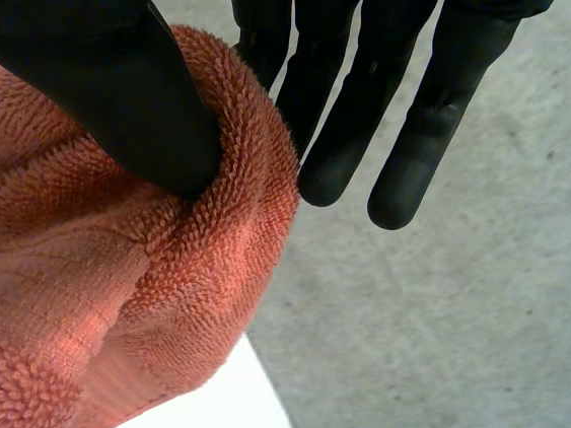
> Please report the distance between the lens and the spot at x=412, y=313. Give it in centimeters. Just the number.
69.0
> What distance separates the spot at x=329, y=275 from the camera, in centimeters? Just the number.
72.2
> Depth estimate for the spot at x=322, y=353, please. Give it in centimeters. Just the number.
74.1
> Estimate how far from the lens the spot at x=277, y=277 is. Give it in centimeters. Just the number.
74.6
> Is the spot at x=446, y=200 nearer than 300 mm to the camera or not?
No
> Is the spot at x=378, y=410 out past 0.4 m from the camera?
Yes
